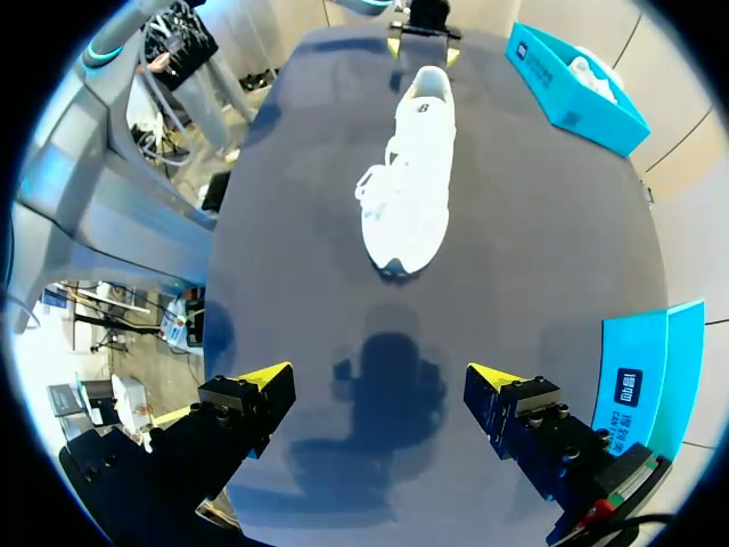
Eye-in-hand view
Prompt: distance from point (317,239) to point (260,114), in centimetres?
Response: Roughly 36.0cm in a straight line.

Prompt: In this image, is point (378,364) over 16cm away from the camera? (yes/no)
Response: yes

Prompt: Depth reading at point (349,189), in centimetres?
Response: 32.5cm, roughly.

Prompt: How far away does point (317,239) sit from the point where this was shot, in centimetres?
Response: Roughly 31.4cm.

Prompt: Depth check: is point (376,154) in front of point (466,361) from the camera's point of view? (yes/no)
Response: no

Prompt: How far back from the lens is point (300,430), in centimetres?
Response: I'd estimate 26.7cm.

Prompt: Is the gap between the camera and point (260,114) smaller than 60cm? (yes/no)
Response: yes

